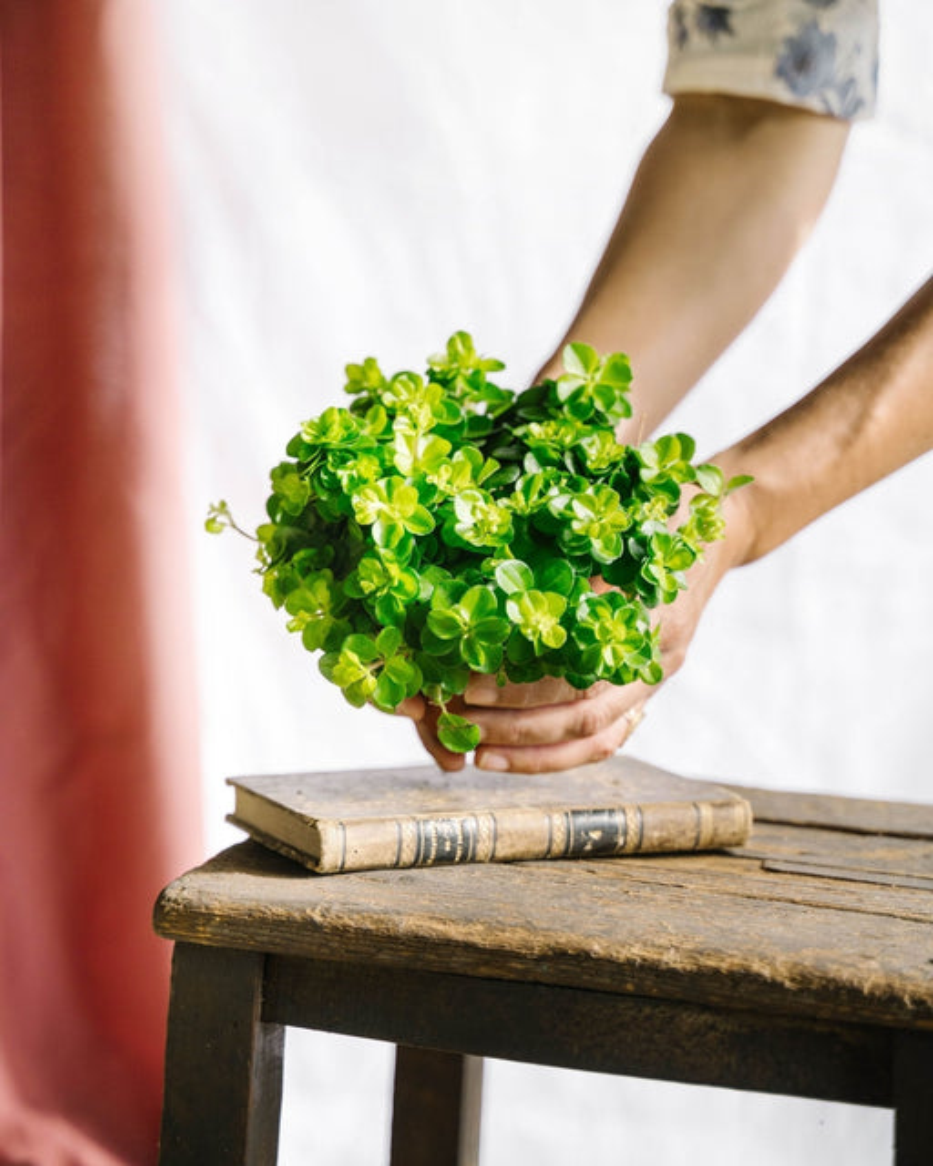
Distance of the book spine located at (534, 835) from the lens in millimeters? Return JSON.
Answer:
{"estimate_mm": 960}
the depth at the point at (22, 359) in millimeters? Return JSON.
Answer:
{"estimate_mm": 1271}
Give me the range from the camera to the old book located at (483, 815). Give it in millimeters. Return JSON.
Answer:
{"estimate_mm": 952}
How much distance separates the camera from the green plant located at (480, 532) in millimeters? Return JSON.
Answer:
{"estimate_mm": 889}
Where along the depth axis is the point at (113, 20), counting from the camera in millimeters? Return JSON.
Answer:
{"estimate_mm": 1259}
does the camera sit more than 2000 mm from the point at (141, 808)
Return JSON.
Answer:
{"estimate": false}
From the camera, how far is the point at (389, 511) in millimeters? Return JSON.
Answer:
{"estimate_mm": 880}
